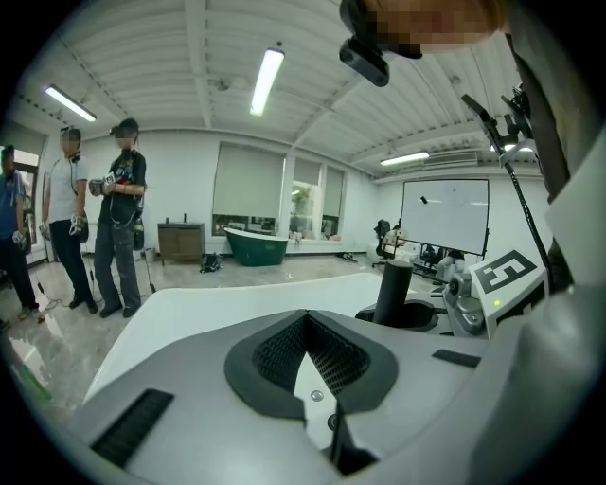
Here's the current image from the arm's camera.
Q1. what depth is the spot at pixel (269, 159) at
Answer in a sentence.
A1. I'd say 3.03 metres.

Q2. what depth is the spot at pixel (289, 168) at
Answer in a sentence.
A2. I'd say 3.21 metres.

Q3. what depth is the spot at pixel (280, 117) at
Answer in a sentence.
A3. I'd say 2.19 metres.

Q4. what depth is the spot at pixel (196, 190) at
Answer in a sentence.
A4. I'd say 2.41 metres.

Q5. what depth is the spot at pixel (188, 236) at
Answer in a sentence.
A5. I'd say 2.03 metres.

